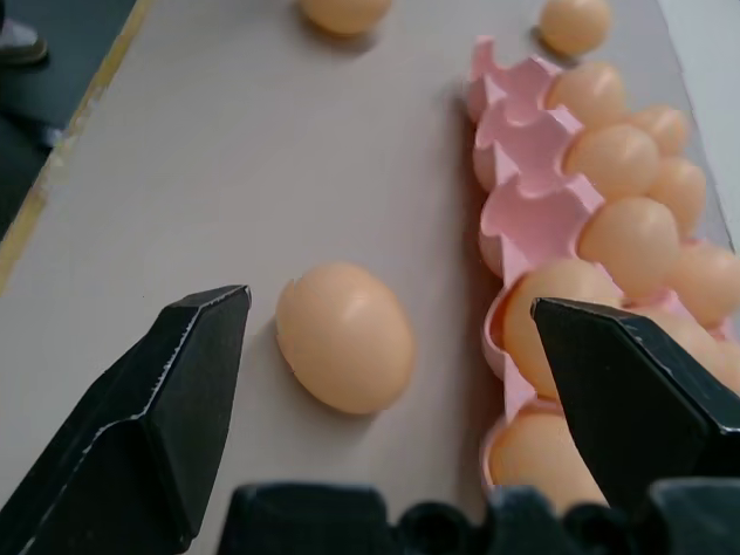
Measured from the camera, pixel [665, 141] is 25.1 cm away.
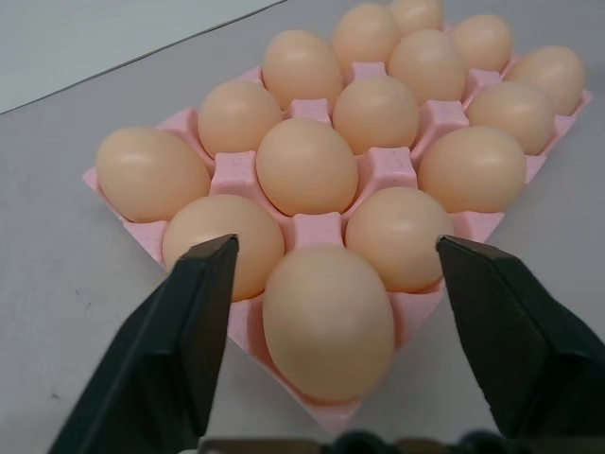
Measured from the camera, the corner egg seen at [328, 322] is 9.6 cm away.
